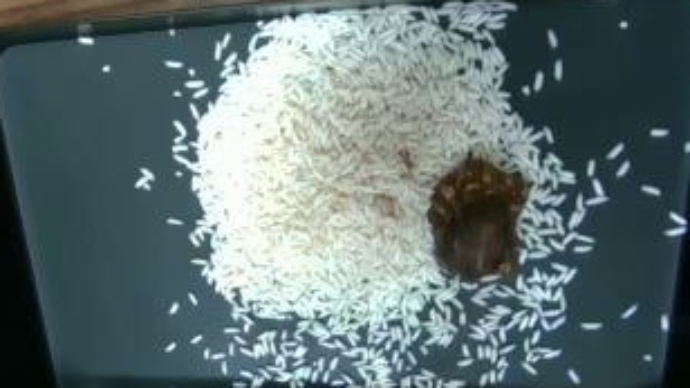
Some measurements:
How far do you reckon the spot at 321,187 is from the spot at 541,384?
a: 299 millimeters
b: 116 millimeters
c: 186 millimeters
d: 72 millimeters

b

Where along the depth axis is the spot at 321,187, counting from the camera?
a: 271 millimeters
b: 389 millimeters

a

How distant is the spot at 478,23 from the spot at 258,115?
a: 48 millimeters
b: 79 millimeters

b

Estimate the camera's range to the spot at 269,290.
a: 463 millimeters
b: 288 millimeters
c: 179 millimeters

b

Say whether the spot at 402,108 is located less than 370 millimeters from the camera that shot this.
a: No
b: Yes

b

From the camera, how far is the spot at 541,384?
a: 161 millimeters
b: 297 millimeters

b

